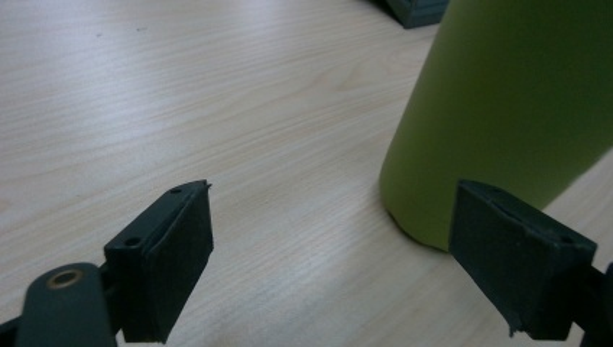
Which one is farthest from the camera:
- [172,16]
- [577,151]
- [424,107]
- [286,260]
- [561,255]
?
[172,16]

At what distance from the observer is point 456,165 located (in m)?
0.117

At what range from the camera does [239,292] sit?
0.131m

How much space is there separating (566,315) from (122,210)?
0.166m

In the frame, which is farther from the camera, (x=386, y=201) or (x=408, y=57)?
(x=408, y=57)

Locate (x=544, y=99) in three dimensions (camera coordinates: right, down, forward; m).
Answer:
(0.069, -0.022, 0.090)

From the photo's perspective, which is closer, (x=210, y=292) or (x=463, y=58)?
(x=463, y=58)

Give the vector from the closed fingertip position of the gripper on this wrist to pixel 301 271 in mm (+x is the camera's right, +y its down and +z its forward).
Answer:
(-12, 36, 27)

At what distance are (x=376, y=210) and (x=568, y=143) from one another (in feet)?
0.291

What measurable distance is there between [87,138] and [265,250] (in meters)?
0.123

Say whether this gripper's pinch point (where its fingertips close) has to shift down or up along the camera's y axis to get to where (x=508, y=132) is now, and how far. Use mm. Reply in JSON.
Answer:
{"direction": "up", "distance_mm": 21}

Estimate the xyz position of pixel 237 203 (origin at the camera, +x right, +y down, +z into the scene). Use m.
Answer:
(-0.035, 0.015, 0.161)

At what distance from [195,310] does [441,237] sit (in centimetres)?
11.1

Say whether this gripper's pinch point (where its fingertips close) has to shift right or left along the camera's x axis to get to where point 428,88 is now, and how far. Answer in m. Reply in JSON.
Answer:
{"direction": "right", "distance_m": 0.036}

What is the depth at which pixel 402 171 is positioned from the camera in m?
0.141

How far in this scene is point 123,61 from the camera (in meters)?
0.230

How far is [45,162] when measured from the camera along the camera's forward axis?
162mm

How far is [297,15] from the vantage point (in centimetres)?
32.4

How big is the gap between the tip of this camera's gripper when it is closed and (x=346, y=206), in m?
0.056

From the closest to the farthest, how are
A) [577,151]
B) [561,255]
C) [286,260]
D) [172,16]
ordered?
1. [561,255]
2. [577,151]
3. [286,260]
4. [172,16]

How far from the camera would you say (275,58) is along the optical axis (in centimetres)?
25.9

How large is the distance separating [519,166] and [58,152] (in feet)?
0.706

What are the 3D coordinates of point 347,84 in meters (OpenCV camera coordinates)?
(0.032, -0.070, 0.246)

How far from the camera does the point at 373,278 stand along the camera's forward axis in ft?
0.467

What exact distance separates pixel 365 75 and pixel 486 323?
7.60 inches

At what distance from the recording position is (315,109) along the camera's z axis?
220mm

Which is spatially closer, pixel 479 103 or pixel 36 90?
pixel 479 103
